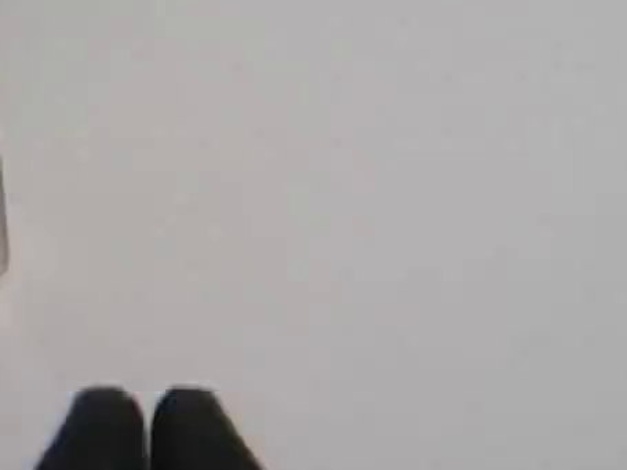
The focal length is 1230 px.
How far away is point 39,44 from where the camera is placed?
576 millimetres

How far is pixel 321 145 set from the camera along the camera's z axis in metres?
0.50

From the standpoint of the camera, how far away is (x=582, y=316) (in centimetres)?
41.4

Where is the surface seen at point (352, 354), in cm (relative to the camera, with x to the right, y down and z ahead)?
(1.2, 3.8, 39.7)

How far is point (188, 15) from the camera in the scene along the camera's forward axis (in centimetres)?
59.9

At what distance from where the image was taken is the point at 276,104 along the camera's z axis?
1.731ft

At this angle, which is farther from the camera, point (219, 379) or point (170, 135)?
point (170, 135)

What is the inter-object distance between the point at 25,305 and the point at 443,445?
0.487ft

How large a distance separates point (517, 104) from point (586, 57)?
5.1 cm

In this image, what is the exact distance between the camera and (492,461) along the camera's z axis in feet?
1.18

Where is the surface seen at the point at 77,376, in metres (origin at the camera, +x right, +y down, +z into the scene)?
(-0.074, 0.045, 0.386)

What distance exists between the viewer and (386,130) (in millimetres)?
508

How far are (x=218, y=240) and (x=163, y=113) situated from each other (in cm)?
9.8

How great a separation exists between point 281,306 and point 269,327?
11 millimetres

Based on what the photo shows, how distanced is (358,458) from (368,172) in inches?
5.97

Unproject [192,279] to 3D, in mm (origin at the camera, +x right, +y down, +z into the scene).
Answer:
(-42, 15, 428)

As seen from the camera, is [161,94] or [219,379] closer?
[219,379]

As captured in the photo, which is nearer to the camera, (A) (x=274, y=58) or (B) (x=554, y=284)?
(B) (x=554, y=284)

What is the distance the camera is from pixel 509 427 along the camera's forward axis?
0.37m

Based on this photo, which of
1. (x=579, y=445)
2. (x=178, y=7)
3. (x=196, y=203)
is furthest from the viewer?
(x=178, y=7)

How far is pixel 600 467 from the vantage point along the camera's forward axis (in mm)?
360

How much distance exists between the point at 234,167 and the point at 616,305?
0.15 m

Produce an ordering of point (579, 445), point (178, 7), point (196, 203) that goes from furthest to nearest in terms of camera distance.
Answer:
1. point (178, 7)
2. point (196, 203)
3. point (579, 445)
